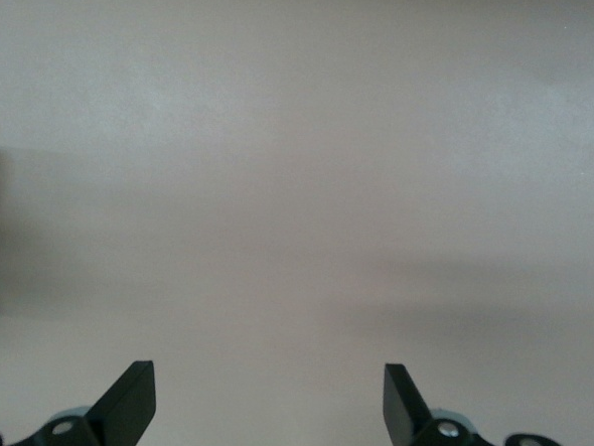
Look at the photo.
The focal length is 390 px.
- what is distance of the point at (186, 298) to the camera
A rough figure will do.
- The point at (186, 298) is at a depth of 58 cm.
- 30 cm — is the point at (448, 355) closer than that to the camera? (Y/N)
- N
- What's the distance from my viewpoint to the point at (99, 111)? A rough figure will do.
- The scene depth at the point at (99, 111) is 54 cm.
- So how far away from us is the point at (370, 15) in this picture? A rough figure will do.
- Measured from the camera, the point at (370, 15) is 51 cm away.
